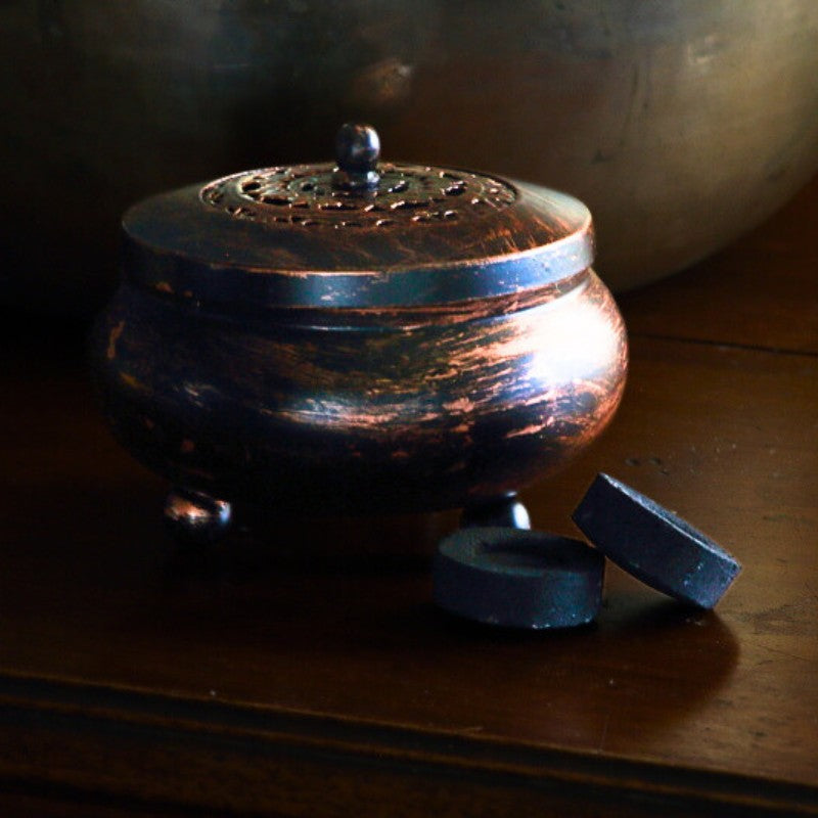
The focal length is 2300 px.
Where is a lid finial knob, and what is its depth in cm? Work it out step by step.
Pixel: (357, 157)
Opposite edges: (355, 189), (358, 124)
Size in the image = sqrt((358 - 355)^2 + (189 - 124)^2) = 65 px
Actual size: about 1.4 cm
Depth = focal length * actual size / size in the image = 2300 * 1.4 / 65 = 49.5 cm
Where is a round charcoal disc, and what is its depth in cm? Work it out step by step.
Pixel: (518, 577)
Opposite edges: (435, 569), (600, 587)
Size in the image = sqrt((600 - 435)^2 + (587 - 569)^2) = 166 px
Actual size: about 3.4 cm
Depth = focal length * actual size / size in the image = 2300 * 3.4 / 166 = 47.1 cm
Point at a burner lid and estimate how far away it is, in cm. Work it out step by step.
Pixel: (356, 235)
Opposite edges: (127, 239), (589, 231)
Size in the image = sqrt((589 - 127)^2 + (239 - 231)^2) = 462 px
Actual size: about 9.6 cm
Depth = focal length * actual size / size in the image = 2300 * 9.6 / 462 = 47.8 cm
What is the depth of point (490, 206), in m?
0.493
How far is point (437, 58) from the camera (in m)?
0.576
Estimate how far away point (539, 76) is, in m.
0.584
